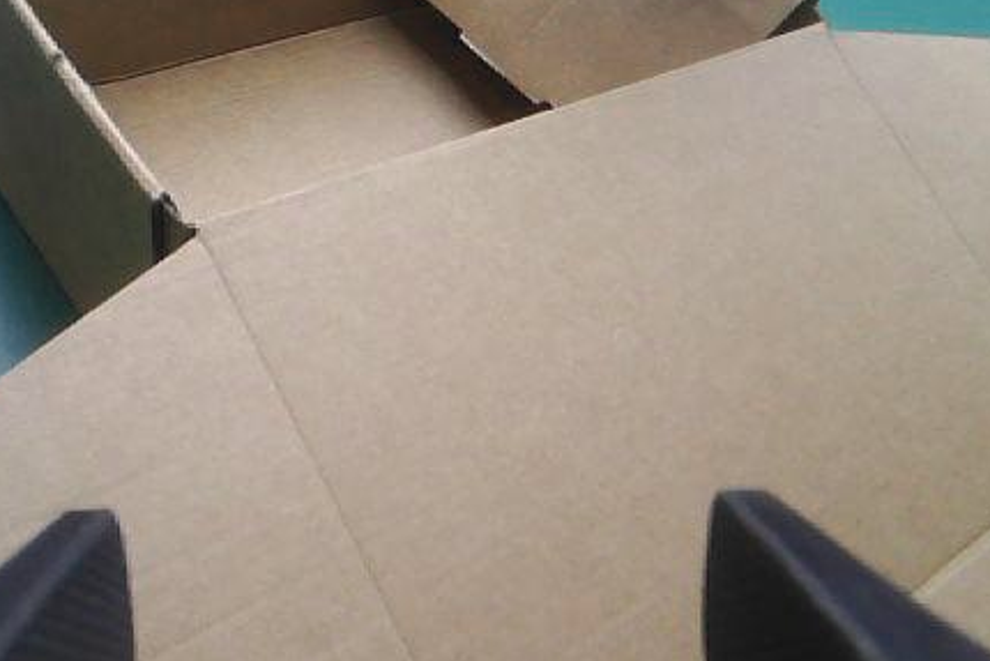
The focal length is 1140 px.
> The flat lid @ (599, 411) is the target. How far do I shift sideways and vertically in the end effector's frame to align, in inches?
right by 2 inches, down by 3 inches
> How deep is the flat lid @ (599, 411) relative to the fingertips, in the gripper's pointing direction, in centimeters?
18 centimeters
